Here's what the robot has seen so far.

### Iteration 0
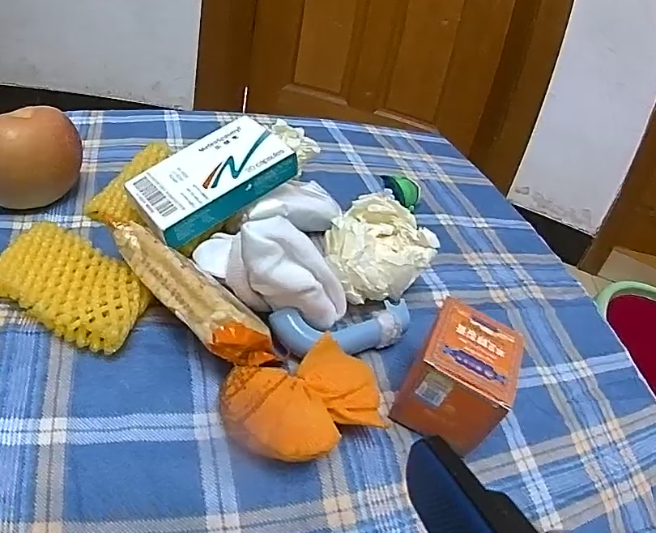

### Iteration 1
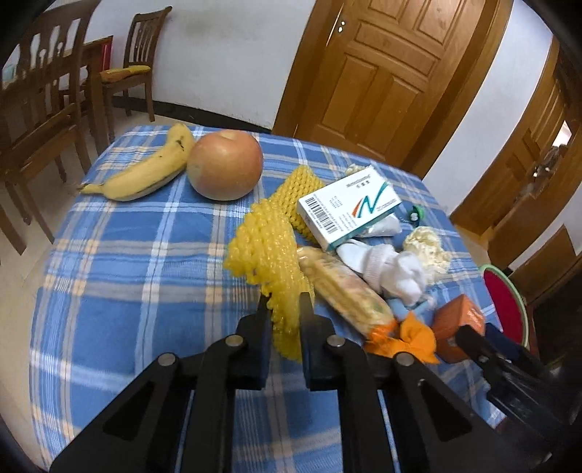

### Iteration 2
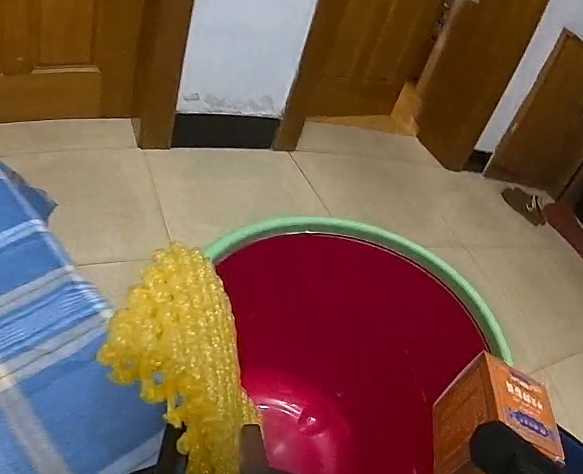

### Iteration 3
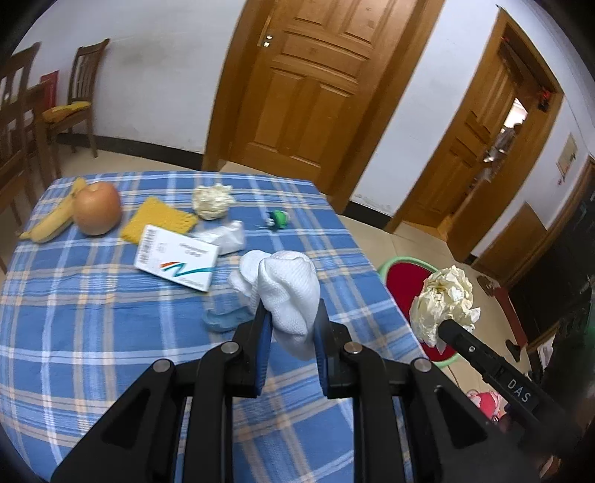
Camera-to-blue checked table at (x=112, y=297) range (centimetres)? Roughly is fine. 18 cm
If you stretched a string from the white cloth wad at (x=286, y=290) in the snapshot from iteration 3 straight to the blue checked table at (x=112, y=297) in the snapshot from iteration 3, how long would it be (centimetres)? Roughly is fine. 21 cm
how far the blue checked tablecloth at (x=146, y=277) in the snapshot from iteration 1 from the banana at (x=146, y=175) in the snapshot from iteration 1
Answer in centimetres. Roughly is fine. 9 cm
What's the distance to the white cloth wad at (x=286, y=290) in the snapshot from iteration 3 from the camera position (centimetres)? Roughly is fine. 10 cm
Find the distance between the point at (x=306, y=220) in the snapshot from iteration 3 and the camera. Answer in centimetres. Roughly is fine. 38 cm
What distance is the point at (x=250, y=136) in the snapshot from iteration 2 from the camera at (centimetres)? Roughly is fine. 142 cm
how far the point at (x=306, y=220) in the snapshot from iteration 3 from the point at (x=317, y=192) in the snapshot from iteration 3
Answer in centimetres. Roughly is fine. 12 cm
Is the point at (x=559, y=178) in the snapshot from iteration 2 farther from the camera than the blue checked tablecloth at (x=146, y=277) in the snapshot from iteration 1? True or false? true
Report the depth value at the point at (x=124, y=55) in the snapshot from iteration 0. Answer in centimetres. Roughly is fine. 133 cm
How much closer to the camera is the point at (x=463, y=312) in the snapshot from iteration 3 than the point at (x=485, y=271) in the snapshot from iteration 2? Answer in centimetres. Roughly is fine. 126 cm
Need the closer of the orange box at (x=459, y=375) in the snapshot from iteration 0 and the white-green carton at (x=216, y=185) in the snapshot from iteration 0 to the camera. the orange box
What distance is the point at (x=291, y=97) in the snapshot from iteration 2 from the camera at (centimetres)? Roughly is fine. 137 cm
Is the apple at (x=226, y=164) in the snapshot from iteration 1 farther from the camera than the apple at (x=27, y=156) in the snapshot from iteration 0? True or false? false
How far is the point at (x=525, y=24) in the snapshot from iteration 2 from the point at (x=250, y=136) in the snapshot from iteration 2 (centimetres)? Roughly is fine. 127 cm
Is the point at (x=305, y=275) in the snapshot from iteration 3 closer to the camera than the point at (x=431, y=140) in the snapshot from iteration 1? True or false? true
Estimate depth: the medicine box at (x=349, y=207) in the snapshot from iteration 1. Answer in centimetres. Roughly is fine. 19 cm
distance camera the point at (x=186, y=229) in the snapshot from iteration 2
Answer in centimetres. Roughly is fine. 109 cm
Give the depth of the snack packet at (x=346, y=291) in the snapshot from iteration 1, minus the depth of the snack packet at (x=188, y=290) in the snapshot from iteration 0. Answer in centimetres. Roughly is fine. -6 cm
